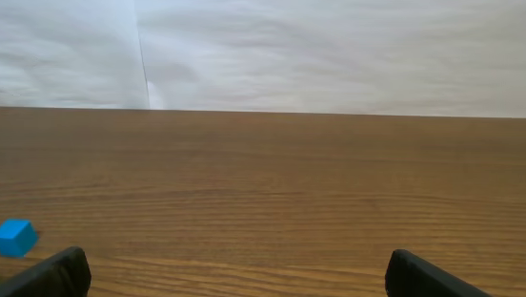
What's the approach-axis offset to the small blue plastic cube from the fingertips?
0.16 m.
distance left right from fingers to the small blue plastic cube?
0.23 m left.
